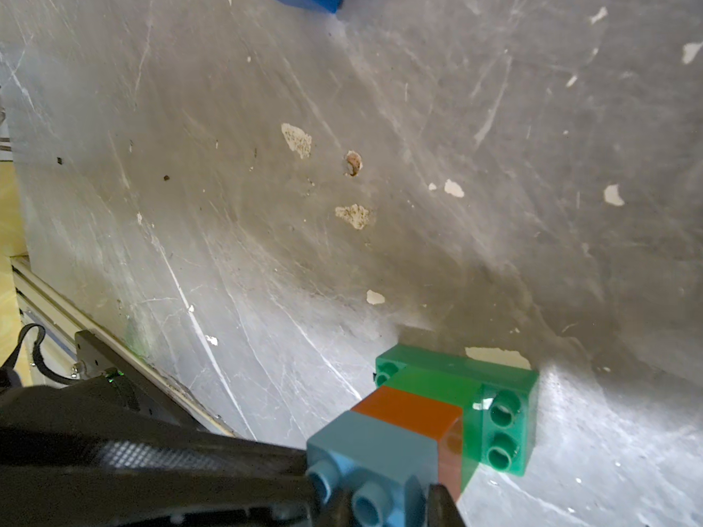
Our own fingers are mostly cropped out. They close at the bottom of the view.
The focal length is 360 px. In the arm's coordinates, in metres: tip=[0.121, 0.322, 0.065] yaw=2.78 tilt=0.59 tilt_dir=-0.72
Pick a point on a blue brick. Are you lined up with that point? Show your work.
Blue brick: pixel (368, 456)
Spot straight below the gripper: (384, 505)
Error right in the image ≈ -0.003 m
Error up in the image ≈ 0.015 m
Image right, in the arm's axes = (cos(yaw), sin(yaw)) = (cos(2.78), sin(2.78)) = (-0.935, 0.354)
Image up, in the arm's axes = (-sin(yaw), cos(yaw)) = (-0.354, -0.935)
Move = error right · image right + error up · image up = -0.003 · (-0.935, 0.354) + 0.015 · (-0.354, -0.935) = (-0.003, -0.015) m
New position = tip + move = (0.121, 0.322) + (-0.003, -0.015) = (0.118, 0.307) m
Distance to move = √((-0.003)² + (-0.015)²) = 0.015 m
Lined up (within 0.02 m)? 0.015 < 0.02, so yes
